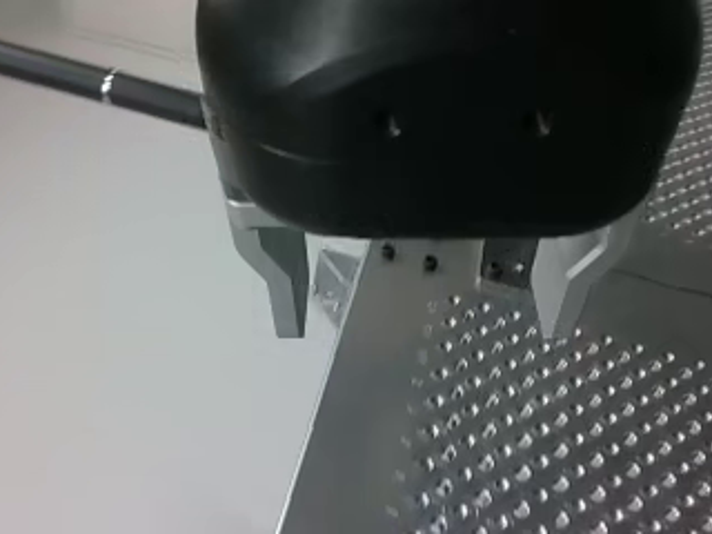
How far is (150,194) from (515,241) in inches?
45.89

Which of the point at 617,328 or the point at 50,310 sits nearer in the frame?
the point at 617,328

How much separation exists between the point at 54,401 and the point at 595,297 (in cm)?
94.1

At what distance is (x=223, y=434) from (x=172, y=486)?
0.113m

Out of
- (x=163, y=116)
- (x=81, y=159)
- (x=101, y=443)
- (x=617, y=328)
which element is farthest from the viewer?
(x=81, y=159)

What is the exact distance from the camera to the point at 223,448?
109.0cm

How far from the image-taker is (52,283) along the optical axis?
4.184 ft

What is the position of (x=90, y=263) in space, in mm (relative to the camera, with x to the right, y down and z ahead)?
(-512, -6, 1323)

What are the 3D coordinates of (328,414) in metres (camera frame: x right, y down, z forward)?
(-0.015, 0.079, 0.358)

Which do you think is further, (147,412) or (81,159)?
(81,159)

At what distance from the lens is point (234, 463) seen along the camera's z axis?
1.075m

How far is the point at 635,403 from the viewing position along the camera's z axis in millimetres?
393

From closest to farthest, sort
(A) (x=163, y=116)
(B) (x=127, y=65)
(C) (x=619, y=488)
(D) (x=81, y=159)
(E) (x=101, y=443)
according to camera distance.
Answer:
(C) (x=619, y=488) → (A) (x=163, y=116) → (E) (x=101, y=443) → (D) (x=81, y=159) → (B) (x=127, y=65)

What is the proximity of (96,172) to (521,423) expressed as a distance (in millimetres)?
1346

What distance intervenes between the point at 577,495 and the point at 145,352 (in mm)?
979

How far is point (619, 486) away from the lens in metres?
0.354

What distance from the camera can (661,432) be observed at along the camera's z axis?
381mm

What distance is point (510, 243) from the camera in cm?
46.5

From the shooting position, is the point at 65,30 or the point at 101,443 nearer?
the point at 101,443

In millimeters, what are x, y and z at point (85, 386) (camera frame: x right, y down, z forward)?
(-448, 198, 1132)

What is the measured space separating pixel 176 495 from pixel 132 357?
274mm

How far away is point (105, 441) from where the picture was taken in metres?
1.069

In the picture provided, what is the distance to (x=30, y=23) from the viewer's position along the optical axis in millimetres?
1836
